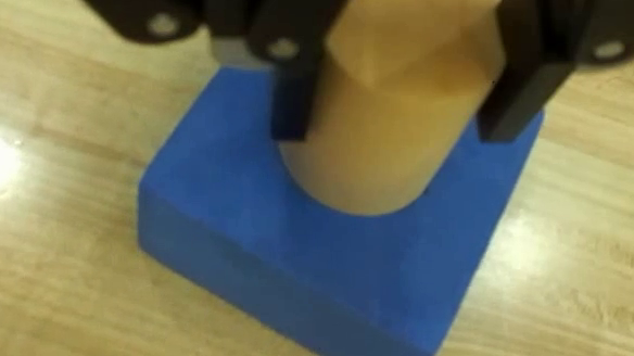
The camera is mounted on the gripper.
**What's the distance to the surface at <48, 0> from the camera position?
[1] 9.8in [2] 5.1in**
[1]

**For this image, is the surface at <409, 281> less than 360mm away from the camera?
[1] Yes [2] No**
[1]

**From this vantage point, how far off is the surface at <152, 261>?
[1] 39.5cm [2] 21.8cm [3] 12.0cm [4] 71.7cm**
[2]

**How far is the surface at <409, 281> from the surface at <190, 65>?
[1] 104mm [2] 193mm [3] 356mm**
[1]

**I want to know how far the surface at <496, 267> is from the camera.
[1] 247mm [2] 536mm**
[1]

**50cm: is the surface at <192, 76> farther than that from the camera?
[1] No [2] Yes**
[1]

